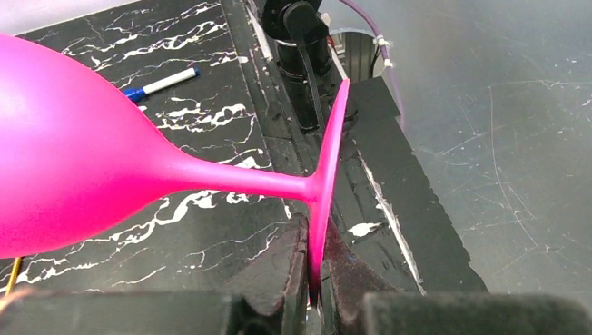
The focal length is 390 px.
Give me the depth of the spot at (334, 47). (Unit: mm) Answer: 518 mm
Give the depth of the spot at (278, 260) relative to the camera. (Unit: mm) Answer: 98 mm
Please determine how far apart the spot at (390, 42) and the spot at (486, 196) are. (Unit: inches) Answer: 9.5 in
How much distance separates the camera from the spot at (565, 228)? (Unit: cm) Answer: 35.8 cm
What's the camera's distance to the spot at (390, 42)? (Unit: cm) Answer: 51.0 cm
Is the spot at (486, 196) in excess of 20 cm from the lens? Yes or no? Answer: yes
